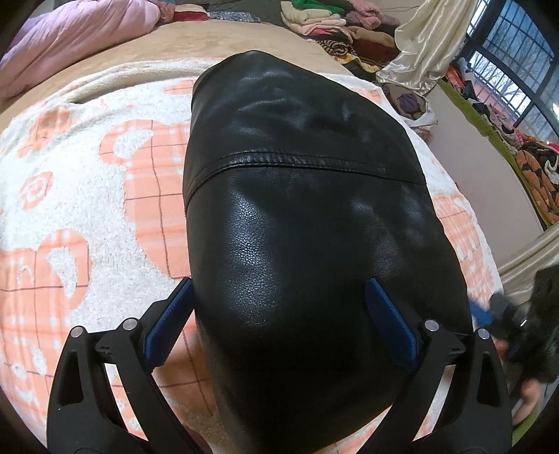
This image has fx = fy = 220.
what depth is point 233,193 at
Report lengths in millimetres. ~105 millimetres.
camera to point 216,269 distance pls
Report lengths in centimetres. ~9.6 centimetres.
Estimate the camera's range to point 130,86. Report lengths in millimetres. ~262 millimetres.
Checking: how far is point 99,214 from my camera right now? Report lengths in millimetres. ~150 millimetres.
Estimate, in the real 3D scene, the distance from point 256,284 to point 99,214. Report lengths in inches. ~6.8 inches.
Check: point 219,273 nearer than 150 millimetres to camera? Yes.
